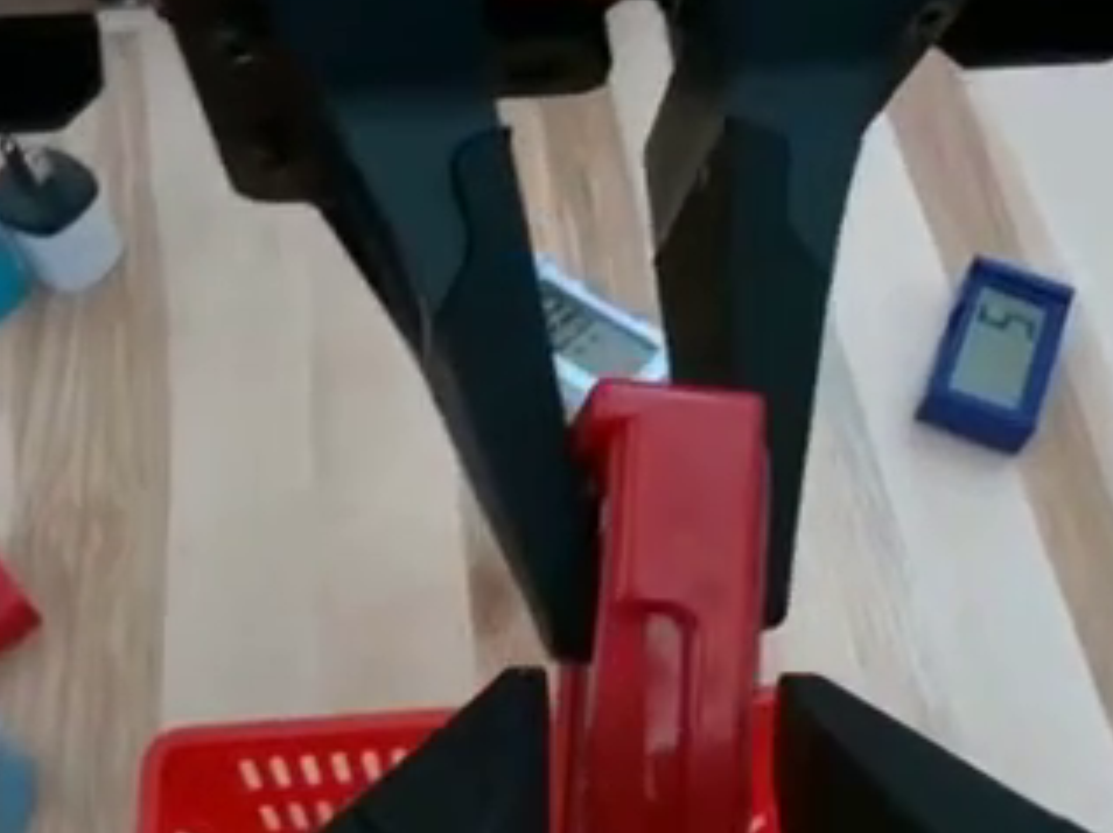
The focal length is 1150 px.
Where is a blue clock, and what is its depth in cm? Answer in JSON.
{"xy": [1013, 309], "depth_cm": 37.7}
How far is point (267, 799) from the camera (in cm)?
27.1
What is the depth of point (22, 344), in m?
0.368
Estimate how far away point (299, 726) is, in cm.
25.5
